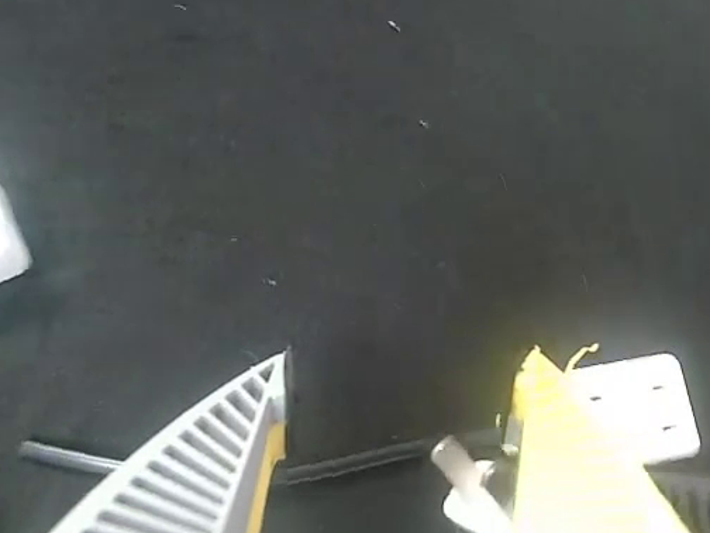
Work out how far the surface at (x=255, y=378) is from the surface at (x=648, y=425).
~126 mm
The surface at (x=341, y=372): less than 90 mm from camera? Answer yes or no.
no
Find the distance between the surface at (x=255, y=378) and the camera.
~116 mm
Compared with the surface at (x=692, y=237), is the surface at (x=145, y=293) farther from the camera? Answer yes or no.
no
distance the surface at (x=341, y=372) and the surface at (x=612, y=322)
~97 mm
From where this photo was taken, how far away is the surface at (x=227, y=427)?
~103 mm
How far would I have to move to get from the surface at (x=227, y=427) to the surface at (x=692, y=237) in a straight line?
~203 mm
